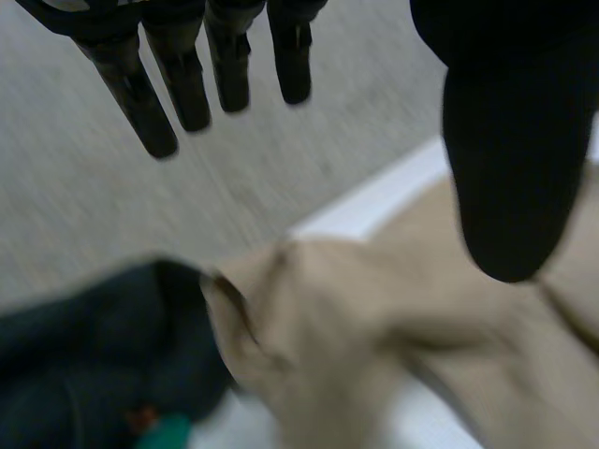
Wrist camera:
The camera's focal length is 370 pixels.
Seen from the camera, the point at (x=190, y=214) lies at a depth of 0.640 m.
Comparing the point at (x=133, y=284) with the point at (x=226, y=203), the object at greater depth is the point at (x=226, y=203).
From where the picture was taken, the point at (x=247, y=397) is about 0.309 m away.
